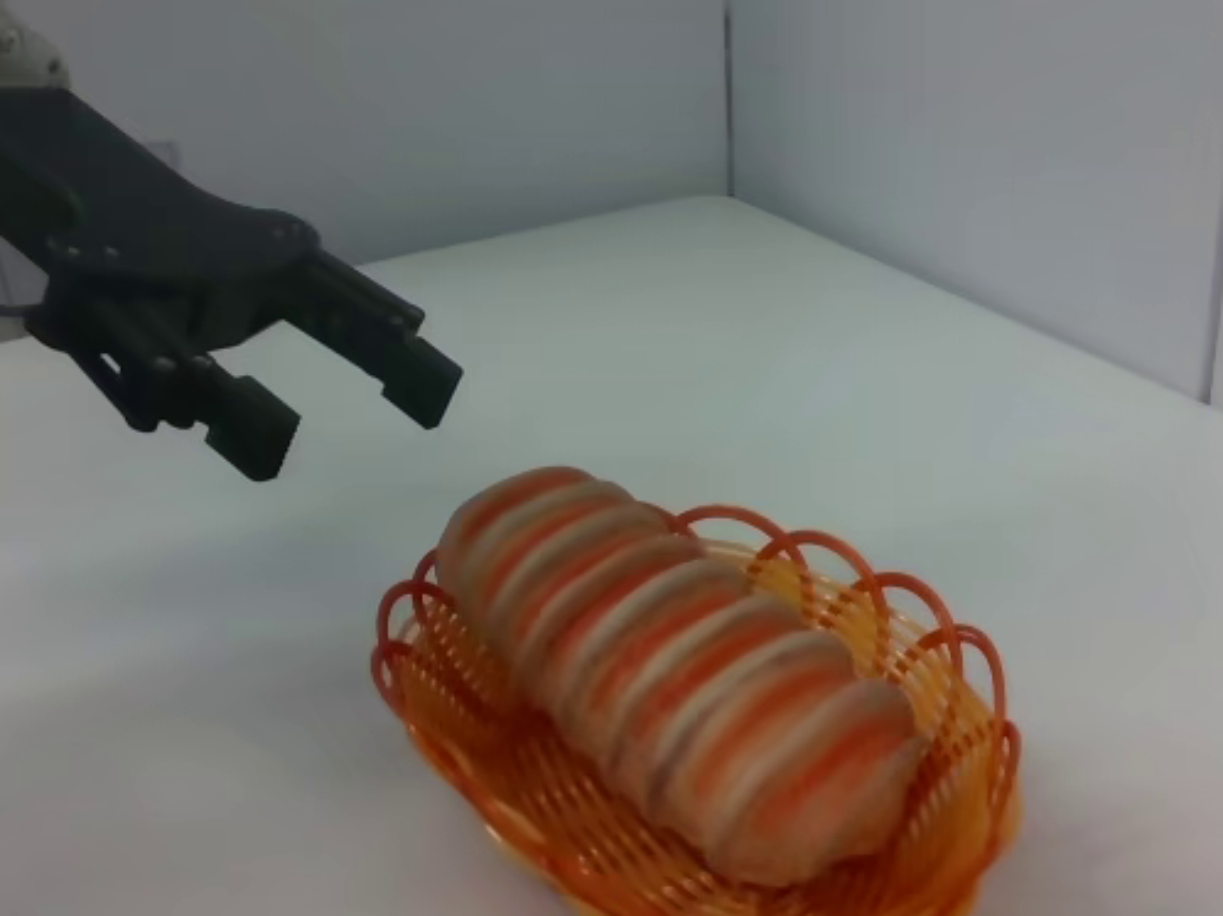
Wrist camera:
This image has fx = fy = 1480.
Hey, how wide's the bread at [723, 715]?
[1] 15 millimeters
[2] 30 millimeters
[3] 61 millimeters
3
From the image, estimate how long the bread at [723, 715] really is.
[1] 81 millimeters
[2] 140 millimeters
2
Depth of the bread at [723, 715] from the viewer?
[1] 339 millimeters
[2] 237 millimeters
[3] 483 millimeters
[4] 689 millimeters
1
